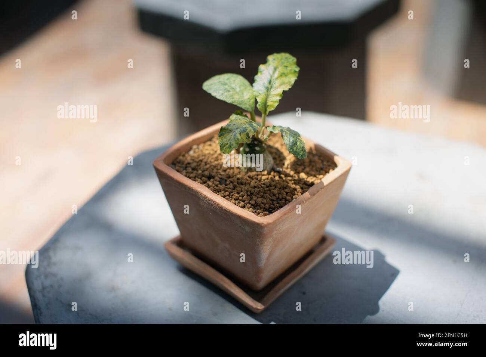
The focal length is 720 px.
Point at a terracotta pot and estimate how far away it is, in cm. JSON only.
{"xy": [244, 227], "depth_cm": 44.6}
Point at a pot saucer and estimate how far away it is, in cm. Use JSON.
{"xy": [241, 290], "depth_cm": 48.6}
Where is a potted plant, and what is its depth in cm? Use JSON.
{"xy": [257, 189], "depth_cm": 46.7}
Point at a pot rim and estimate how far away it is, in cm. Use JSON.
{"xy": [227, 204], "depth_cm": 44.8}
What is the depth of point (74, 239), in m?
0.546
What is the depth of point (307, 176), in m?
0.486
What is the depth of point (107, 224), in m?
0.560
